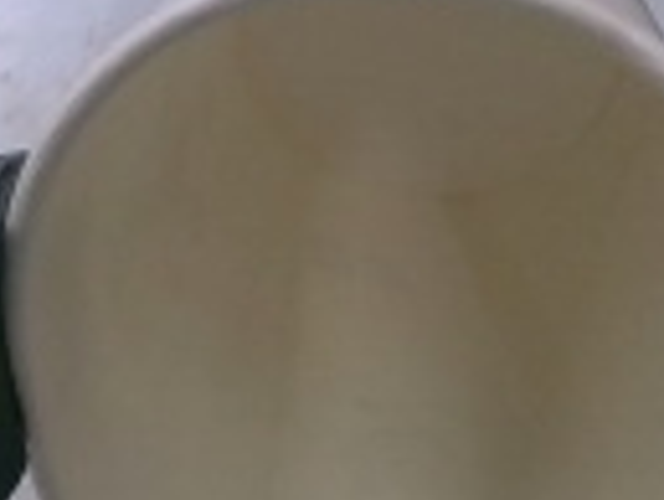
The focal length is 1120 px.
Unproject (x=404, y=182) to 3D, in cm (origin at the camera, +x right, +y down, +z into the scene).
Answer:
(1.1, -1.0, 17.2)

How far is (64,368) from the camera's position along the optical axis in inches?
3.77

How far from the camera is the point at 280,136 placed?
167 mm

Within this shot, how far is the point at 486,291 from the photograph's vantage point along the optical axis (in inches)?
6.16

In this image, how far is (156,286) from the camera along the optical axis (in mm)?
120

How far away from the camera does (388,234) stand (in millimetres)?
168

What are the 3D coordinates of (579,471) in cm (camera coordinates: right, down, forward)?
(2.4, 2.1, 11.1)

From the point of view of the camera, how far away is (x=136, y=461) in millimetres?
102

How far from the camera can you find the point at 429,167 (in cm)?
17.2

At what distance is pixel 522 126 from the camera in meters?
0.166

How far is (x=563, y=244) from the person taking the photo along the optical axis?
5.83 inches

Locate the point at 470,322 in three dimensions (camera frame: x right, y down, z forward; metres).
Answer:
(0.018, 0.010, 0.151)

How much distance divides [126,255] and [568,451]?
4.9 cm
